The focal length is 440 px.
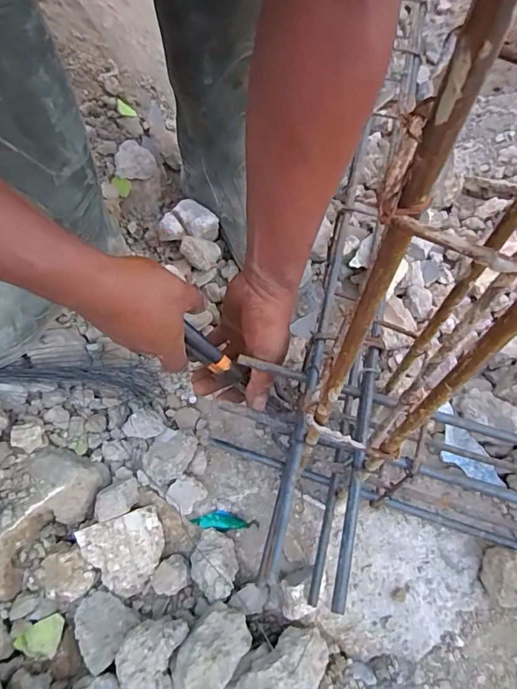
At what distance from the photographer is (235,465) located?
1.708 ft

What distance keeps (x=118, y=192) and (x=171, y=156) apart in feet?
0.34

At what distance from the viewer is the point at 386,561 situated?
461 mm

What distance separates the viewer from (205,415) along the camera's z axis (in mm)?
552

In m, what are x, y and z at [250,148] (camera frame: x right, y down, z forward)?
(-0.007, -0.165, 0.366)

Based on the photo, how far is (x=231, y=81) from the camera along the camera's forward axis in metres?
0.48

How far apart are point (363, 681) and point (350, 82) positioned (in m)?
0.52

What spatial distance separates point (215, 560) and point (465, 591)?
257 millimetres

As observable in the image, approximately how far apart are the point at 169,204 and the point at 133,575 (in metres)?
0.51

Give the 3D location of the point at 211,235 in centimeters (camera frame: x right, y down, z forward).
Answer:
(-7.2, -16.5, 66.2)

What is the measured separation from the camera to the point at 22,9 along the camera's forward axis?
0.36 metres

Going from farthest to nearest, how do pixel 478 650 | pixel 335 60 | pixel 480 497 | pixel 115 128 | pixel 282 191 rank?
pixel 115 128 > pixel 480 497 > pixel 478 650 > pixel 282 191 > pixel 335 60

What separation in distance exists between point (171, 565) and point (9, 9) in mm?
524

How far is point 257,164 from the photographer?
366mm

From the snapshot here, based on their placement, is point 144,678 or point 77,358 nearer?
point 144,678

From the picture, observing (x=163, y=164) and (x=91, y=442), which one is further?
(x=163, y=164)

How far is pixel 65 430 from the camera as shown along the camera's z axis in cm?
50.9

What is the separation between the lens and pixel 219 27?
0.44 metres

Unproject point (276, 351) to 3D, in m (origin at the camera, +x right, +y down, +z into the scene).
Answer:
(0.018, 0.007, 0.425)

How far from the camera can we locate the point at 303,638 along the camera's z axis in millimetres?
394

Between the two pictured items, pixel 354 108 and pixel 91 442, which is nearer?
pixel 354 108

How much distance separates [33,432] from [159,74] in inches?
23.55

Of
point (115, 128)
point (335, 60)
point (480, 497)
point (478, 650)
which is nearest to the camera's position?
point (335, 60)
